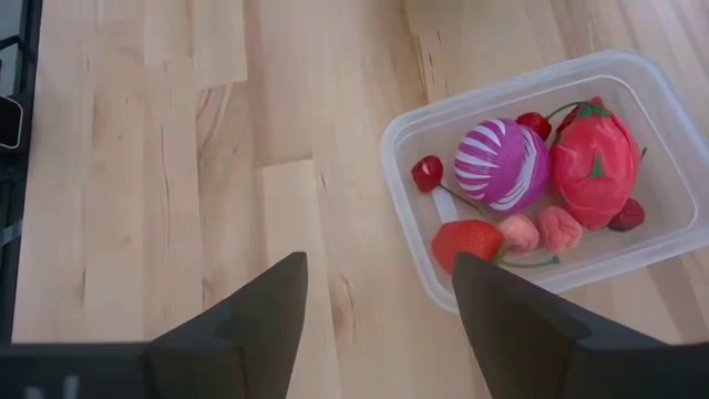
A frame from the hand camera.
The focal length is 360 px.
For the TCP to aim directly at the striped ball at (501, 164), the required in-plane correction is 78 millimeters to the right and 2 millimeters up.
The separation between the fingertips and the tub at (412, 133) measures 178 millimeters.
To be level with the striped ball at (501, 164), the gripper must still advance 111 millimeters.
